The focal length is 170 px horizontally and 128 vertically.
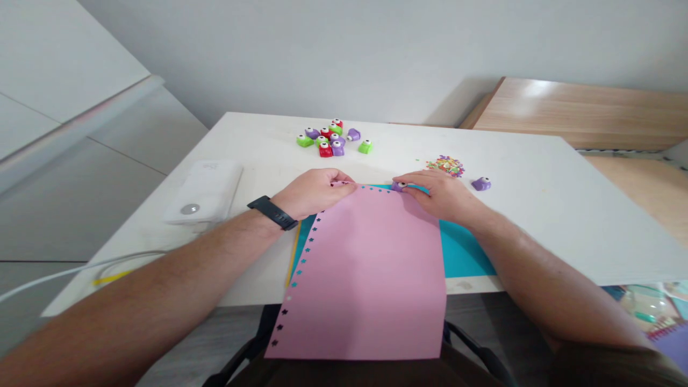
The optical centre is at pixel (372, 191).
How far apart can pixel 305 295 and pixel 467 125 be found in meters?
1.07

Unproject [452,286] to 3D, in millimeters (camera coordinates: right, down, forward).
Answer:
(115, 181, 241)

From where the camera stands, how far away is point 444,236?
28.6 centimetres

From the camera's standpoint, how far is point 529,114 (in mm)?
827

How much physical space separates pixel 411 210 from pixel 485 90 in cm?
84.8

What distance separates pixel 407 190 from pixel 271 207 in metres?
0.21

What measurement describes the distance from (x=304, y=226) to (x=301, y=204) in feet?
0.30

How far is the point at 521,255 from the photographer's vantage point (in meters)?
0.20

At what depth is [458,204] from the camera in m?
0.23

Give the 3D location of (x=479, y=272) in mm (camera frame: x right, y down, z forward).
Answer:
(165, 166, 257)

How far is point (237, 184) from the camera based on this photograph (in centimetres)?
29.5

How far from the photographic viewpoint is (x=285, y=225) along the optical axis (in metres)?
0.20

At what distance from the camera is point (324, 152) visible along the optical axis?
0.36m

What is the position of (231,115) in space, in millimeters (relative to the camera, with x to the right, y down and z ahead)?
(-348, -247, 410)

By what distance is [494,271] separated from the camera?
0.839ft

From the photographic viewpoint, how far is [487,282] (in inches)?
9.76

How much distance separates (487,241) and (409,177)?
0.525 ft
